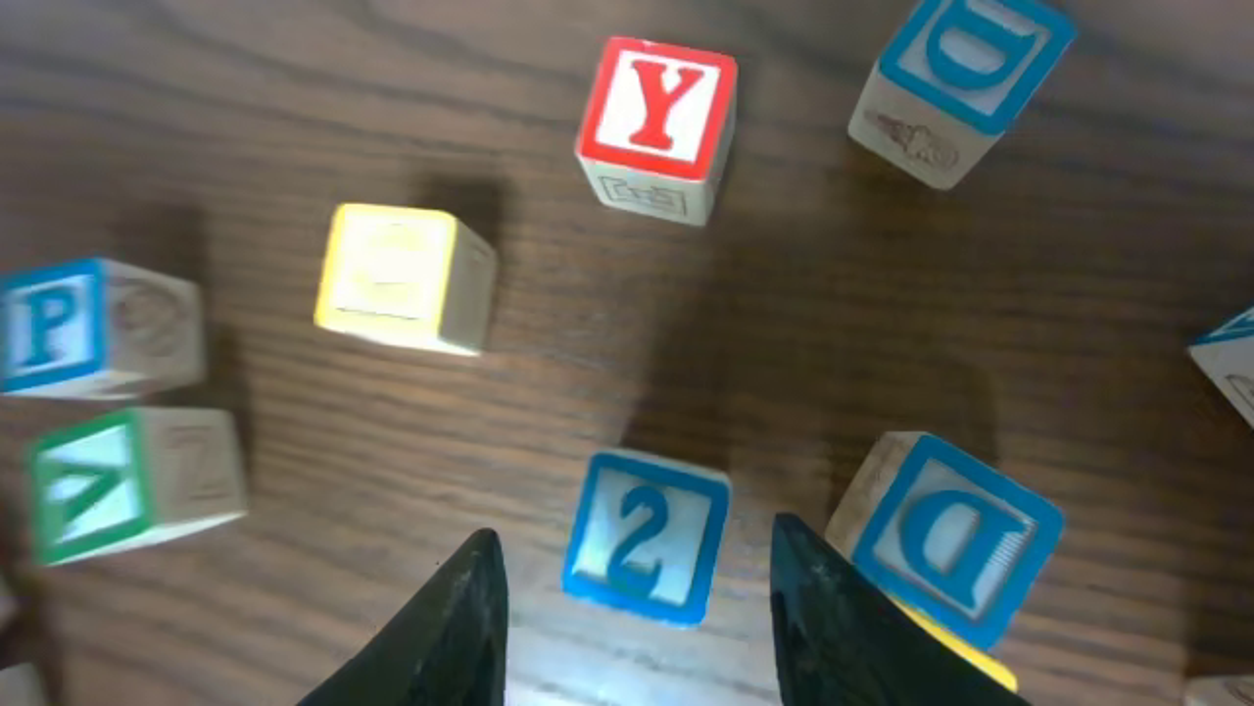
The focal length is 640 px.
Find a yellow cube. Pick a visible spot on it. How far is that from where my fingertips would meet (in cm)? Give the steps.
Where the fingertips would meet: at (618, 583), depth ≈ 9.5 cm
Yellow cube: at (402, 277), depth ≈ 14.2 cm
Forward = object depth - fingertip depth = 14.2 - 9.5 = 4.7 cm
Right of the fingertips ≈ -4.8 cm
Down from the fingertips ≈ -5.1 cm
Distance = sqrt(forward^2 + right^2 + down^2) = sqrt(4.7^2 + (-4.8)^2 + (-5.1)^2) = 8.4 cm
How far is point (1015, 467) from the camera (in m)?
0.146
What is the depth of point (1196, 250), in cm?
14.7
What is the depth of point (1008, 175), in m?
0.156
